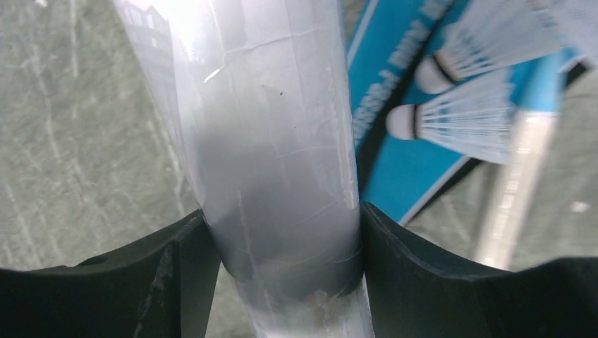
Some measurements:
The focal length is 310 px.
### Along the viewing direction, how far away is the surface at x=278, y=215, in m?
approximately 0.097 meters

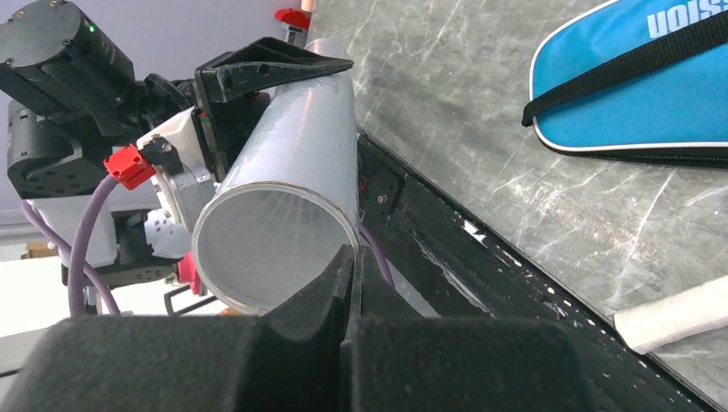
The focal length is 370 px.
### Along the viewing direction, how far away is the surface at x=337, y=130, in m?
approximately 0.213 meters

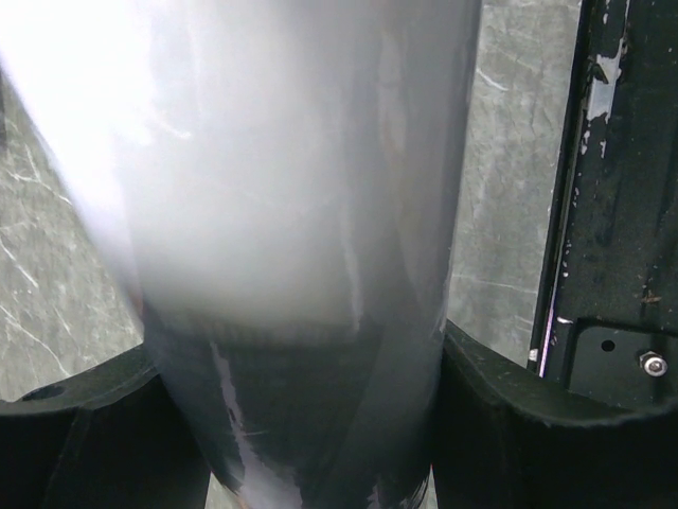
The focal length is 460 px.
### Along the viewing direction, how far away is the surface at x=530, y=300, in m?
approximately 0.250 meters

